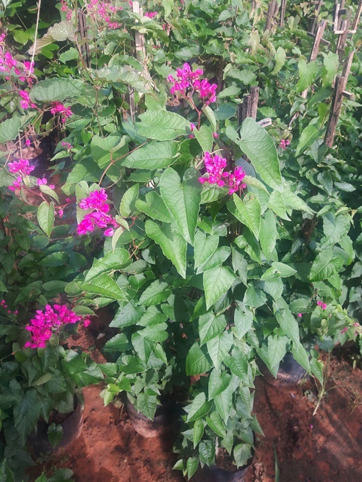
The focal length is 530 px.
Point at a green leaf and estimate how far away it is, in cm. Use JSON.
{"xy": [182, 199], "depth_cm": 73.0}
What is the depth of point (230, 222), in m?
0.823
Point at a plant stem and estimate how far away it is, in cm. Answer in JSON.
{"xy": [323, 386], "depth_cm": 124.5}
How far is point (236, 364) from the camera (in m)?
0.940
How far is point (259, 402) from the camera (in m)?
1.327
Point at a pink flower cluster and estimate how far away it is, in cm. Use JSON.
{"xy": [50, 324], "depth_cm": 94.0}
